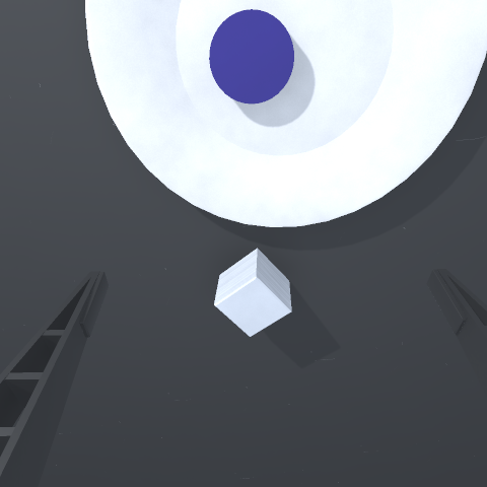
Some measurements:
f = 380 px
Q: what's the side-to-side gap from the fingers to pixel [1, 154]
A: Left: 21.4 centimetres.
Q: Is the plate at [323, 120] right of the gripper or left of it?
A: Right.
Q: What forward distance along the tool axis separates the fingertips from the cube?
A: 13.9 centimetres.
Q: Lateral shift needed to align the end effector with pixel [159, 345]?
A: Left: 10.2 centimetres.
Q: Along the viewing direction, how far away is the cap?
A: 26.1 centimetres.
